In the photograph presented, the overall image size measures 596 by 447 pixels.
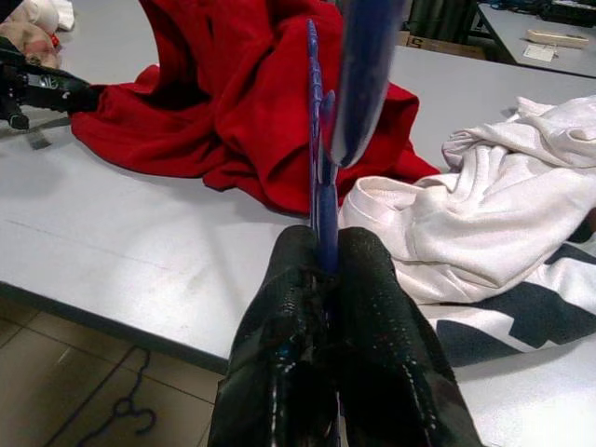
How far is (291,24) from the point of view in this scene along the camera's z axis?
0.905ft

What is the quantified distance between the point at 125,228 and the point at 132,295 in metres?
0.058

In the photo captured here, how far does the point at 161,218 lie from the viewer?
261 mm

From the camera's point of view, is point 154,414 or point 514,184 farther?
point 154,414

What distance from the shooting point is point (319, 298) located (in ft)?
0.226

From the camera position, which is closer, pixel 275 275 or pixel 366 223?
pixel 275 275

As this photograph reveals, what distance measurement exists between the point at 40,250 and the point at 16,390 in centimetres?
86.2

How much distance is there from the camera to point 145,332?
0.643 ft

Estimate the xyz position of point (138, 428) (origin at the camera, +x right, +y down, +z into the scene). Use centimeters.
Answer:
(-34.3, 44.5, 81.6)

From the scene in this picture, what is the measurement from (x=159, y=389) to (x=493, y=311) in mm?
879

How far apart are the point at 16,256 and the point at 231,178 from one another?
145 millimetres

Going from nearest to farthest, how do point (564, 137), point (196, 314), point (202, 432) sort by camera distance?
point (196, 314) → point (564, 137) → point (202, 432)

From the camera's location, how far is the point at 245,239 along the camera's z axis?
0.253 m

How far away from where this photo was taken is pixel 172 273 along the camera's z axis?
22.7 centimetres

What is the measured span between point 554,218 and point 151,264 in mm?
239

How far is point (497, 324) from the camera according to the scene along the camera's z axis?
18.2cm

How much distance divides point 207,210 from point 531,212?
0.206 metres

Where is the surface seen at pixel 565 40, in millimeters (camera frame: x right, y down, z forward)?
(597, -406, 838)

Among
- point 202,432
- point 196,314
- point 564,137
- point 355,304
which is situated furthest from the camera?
point 202,432

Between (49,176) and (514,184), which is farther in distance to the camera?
(49,176)

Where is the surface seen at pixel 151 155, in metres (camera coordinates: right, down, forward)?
(-0.114, -0.052, 0.294)

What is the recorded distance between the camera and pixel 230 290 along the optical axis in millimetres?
221

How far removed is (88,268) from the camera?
223 mm
